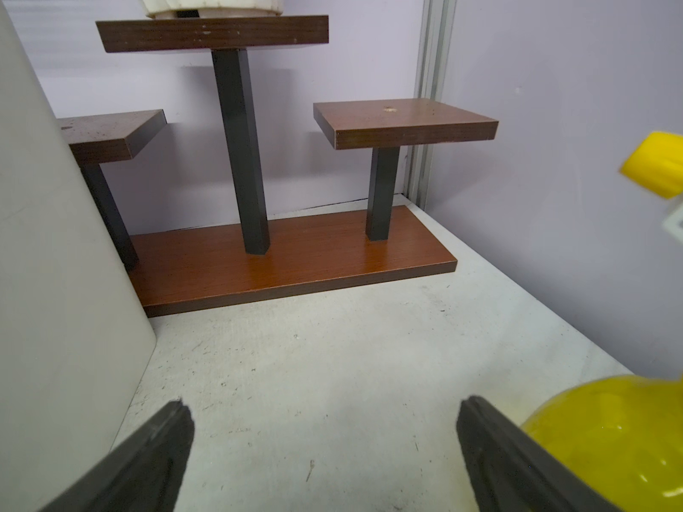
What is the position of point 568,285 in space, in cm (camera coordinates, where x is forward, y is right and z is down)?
(31.7, 23.4, 2.8)

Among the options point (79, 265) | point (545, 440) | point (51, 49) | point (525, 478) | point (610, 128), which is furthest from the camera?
point (51, 49)

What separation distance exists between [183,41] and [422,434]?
0.992 feet

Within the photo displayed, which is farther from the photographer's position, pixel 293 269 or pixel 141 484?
pixel 293 269

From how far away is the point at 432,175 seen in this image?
1.619ft

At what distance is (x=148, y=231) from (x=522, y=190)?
0.50 m

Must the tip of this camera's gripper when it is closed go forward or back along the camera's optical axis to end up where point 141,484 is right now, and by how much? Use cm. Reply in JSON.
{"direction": "back", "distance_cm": 2.6}

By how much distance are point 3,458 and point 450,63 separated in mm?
542

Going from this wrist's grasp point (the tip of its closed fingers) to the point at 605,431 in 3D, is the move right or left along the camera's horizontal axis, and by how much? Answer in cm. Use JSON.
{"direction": "right", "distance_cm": 10.5}

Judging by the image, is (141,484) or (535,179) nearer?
(141,484)

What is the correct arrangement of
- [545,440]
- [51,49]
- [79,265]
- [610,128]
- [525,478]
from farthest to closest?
[51,49] > [610,128] > [79,265] > [545,440] > [525,478]

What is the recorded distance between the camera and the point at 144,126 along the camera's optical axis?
250mm

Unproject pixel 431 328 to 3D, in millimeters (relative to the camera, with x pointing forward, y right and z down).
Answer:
(291, 87, 66)

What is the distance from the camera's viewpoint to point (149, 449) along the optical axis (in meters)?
0.07

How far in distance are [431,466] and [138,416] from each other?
213mm

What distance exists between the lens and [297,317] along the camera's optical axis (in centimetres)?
29.5

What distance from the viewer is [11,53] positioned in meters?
0.13

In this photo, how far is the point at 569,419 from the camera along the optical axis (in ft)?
0.43

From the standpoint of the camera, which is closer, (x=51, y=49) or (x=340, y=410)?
(x=340, y=410)

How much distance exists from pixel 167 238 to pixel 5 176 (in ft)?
0.86

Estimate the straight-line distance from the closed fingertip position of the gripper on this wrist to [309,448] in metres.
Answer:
0.13

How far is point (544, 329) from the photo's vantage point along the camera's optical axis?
0.968 feet

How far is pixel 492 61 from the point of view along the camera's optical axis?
0.35 metres

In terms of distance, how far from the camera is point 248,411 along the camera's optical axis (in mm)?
216

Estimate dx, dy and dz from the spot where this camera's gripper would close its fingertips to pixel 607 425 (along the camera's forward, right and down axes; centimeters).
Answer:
(2.2, 10.7, 1.1)

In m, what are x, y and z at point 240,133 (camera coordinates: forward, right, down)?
(0.271, -0.100, -0.111)

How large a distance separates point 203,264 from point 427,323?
0.26 meters
